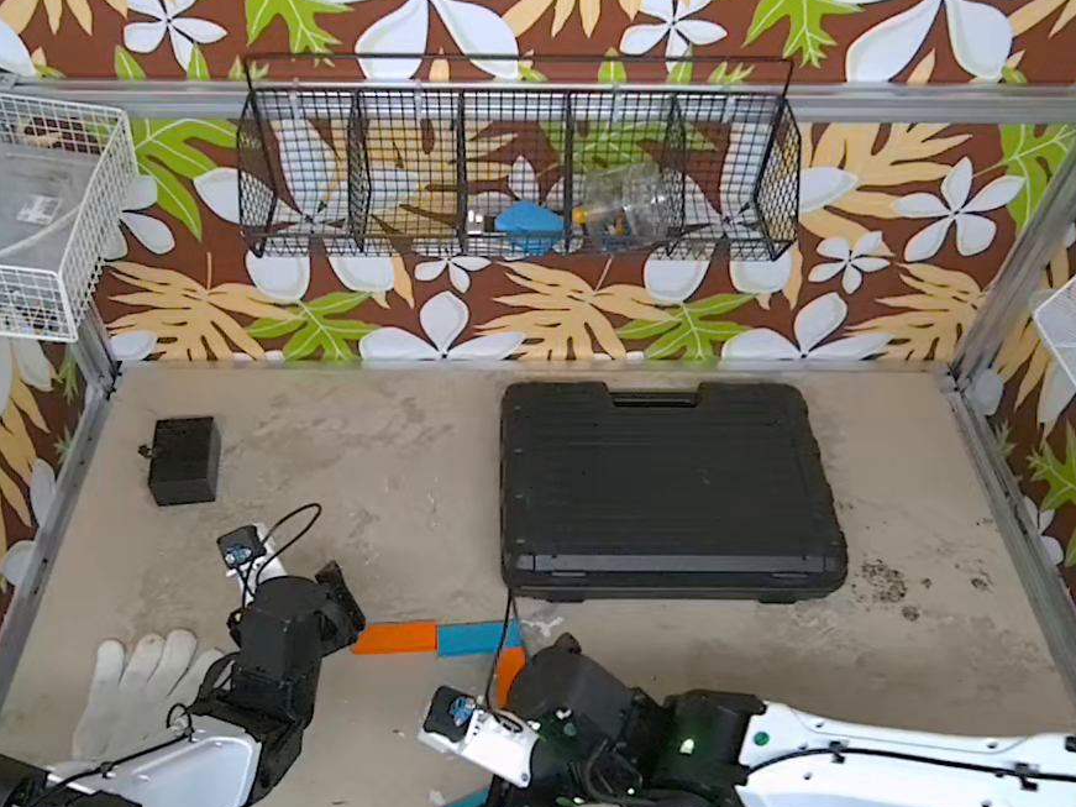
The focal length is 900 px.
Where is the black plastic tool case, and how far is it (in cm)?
(717, 490), 100.8 cm
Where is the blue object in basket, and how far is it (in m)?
(531, 226), 0.964 m
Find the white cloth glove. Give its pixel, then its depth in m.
(130, 695), 0.927 m
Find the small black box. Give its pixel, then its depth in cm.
(183, 454), 108.7 cm
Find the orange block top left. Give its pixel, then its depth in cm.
(393, 637), 98.5 cm
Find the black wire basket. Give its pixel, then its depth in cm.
(384, 155), 98.1 cm
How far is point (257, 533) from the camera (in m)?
0.816
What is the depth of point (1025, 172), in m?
1.044
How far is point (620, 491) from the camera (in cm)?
100.7
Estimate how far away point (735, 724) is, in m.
0.574
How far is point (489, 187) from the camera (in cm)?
101.4
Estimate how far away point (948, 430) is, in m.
1.185
